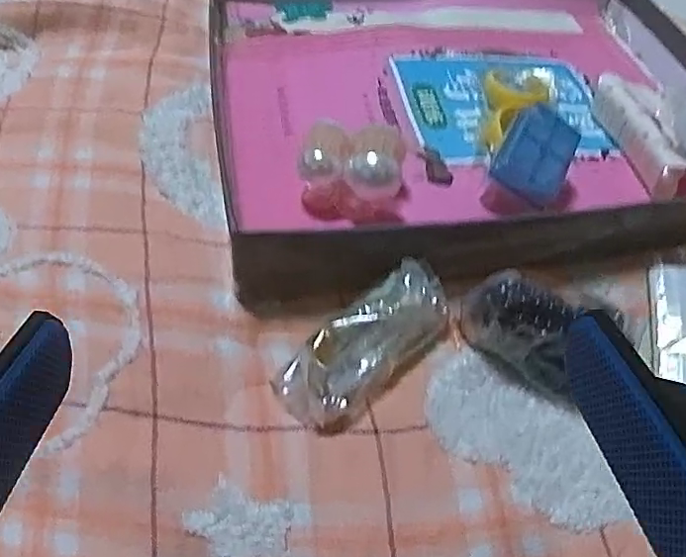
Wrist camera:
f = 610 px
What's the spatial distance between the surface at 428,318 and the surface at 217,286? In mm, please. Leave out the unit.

81

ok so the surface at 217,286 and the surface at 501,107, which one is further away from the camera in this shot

surface at 501,107

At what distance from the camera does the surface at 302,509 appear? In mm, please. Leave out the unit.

193

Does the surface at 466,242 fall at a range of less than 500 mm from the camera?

yes

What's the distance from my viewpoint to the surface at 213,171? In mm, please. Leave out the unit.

272

